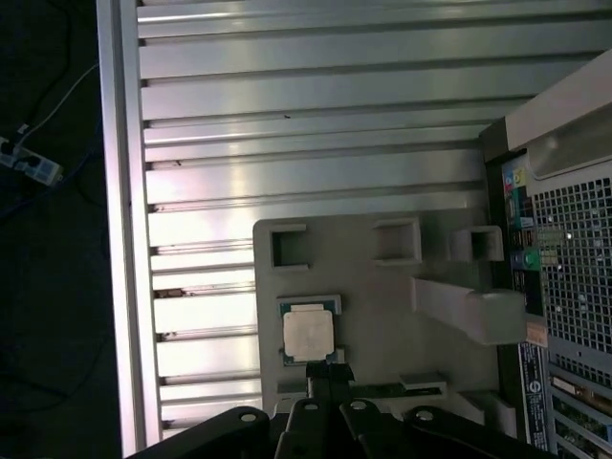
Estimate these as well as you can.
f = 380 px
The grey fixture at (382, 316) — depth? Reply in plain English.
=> About 13.6 inches from the camera.
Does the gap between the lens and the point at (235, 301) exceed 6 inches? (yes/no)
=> Yes.
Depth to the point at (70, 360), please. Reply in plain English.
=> 44.6 inches from the camera.
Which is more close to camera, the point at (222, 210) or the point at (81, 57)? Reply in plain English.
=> It looks like the point at (222, 210) is nearer.
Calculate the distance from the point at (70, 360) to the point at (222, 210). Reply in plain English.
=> Straight line: 42.7 inches.
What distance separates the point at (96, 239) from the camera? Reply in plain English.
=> About 45.1 inches from the camera.
